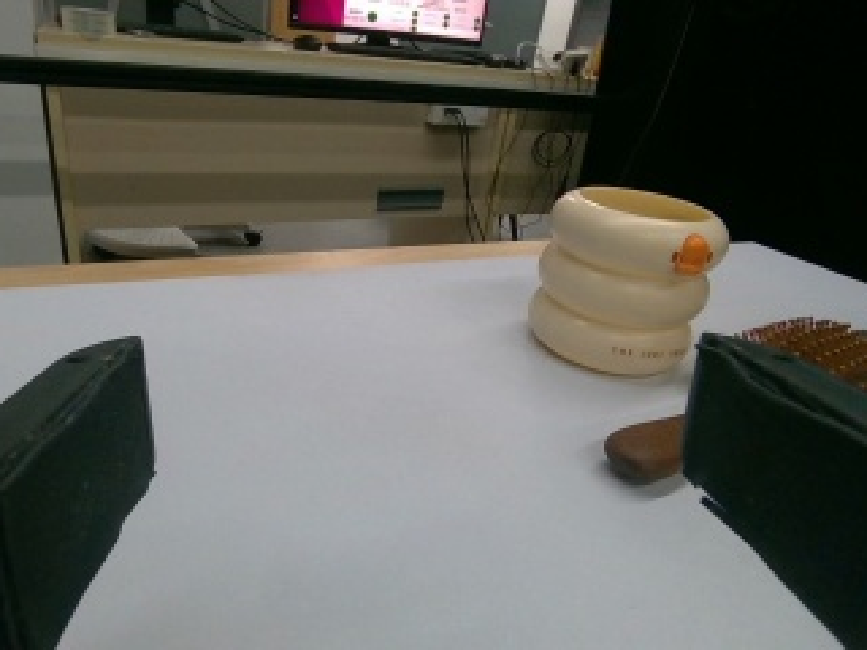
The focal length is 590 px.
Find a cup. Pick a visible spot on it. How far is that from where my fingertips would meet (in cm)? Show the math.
Where the fingertips would meet: pixel (403, 364), depth ≈ 11.4 cm
Cup: pixel (624, 280), depth ≈ 33.9 cm
Forward = object depth − fingertip depth = 33.9 − 11.4 = 22.5 cm
Right of the fingertips ≈ 14.7 cm
Down from the fingertips ≈ -3.4 cm
Distance = √(forward² + right² + down²) = √(22.5² + 14.7² + (-3.4)²) = 27.1 cm
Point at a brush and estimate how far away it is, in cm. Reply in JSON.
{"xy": [822, 342], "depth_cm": 33.0}
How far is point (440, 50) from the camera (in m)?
1.821
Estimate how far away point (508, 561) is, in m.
0.225
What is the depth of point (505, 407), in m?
0.323
